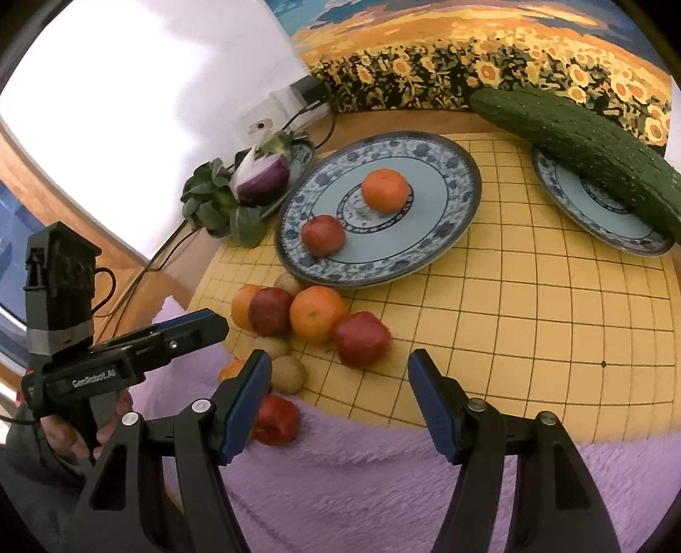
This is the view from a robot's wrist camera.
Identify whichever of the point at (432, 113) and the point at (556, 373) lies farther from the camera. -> point at (432, 113)
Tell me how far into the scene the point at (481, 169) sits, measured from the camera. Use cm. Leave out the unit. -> 18.1
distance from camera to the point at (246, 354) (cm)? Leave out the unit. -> 19.5
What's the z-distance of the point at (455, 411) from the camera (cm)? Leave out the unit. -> 7.1
